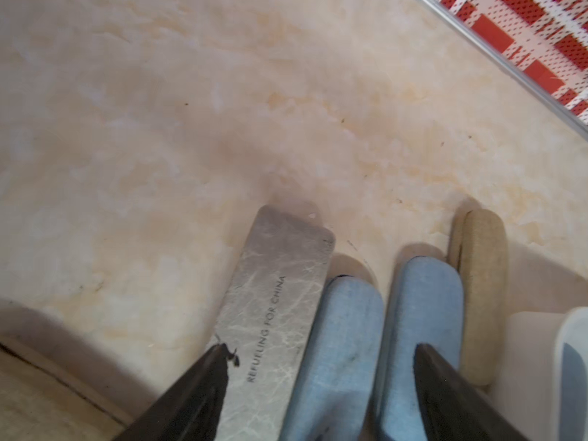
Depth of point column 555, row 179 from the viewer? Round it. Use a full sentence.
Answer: The scene depth at point column 555, row 179 is 12 inches.
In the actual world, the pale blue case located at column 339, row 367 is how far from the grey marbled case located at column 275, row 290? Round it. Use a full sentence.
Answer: The Euclidean distance from the pale blue case located at column 339, row 367 to the grey marbled case located at column 275, row 290 measures 3 inches.
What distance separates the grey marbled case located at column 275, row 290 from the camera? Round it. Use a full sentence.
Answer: The grey marbled case located at column 275, row 290 sits 7 inches from the camera.
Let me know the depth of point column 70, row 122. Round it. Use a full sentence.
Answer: Point column 70, row 122 is at a depth of 8 inches.
